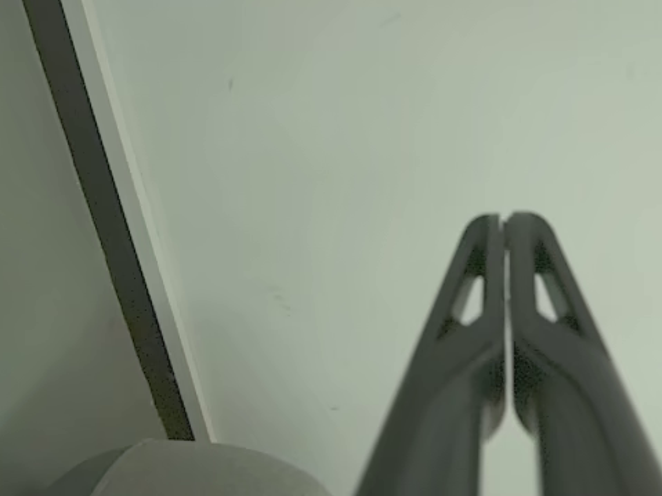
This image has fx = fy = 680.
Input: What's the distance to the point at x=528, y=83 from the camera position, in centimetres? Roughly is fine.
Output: It's about 65cm away.
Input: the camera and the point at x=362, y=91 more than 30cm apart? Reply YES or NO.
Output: YES.
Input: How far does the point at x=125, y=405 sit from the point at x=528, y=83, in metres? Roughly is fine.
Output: Just about 0.67m.
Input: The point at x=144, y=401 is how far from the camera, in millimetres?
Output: Depth: 1019mm.
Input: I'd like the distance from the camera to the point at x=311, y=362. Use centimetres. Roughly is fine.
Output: Its depth is about 94cm.
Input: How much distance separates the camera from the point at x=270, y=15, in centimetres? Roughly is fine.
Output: The depth is 68cm.
